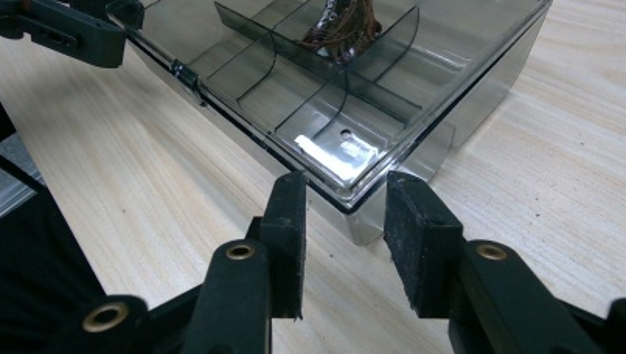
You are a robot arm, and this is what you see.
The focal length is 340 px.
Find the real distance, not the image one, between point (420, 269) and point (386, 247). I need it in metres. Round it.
0.07 m
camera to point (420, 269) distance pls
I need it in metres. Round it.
0.07 m
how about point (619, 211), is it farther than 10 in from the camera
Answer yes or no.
no
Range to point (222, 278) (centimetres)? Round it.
6 cm
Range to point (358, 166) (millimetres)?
163 mm
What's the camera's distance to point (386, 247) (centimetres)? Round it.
14 cm
